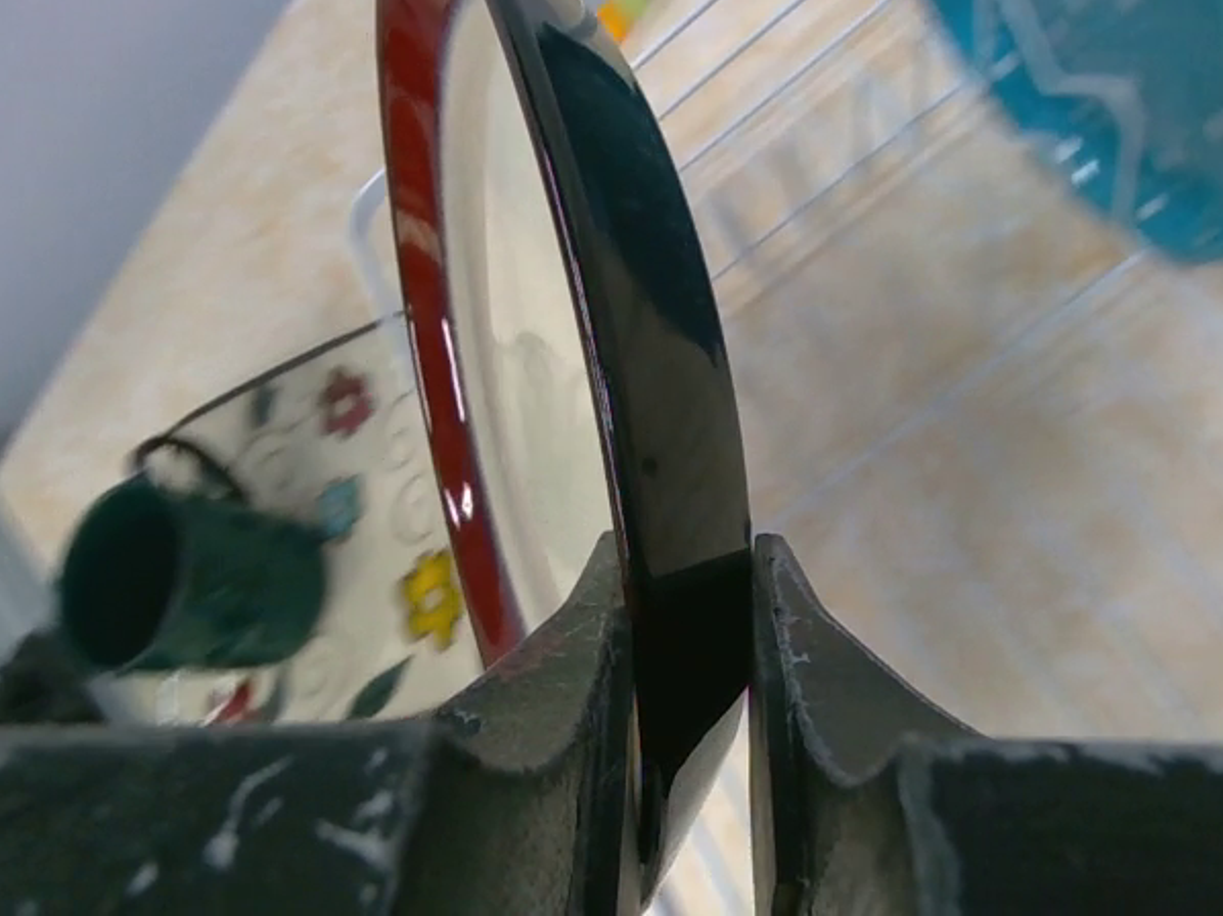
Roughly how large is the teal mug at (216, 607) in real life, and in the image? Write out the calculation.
Actual size ≈ 11.4 cm
Edge pixels: (86, 515), (288, 658)
Apparent size = sqrt((288 - 86)^2 + (658 - 515)^2) = 247 px
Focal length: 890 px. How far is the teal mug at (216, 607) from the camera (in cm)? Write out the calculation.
Distance = focal length * actual size / apparent size = 890 * 11.4 / 247 = 41.1 cm
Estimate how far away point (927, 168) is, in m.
0.392
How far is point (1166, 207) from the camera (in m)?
0.300
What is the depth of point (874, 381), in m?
0.377
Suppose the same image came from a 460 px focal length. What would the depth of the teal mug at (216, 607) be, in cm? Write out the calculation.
Distance = focal length * actual size / apparent size = 460 * 11.4 / 247 = 21.2 cm
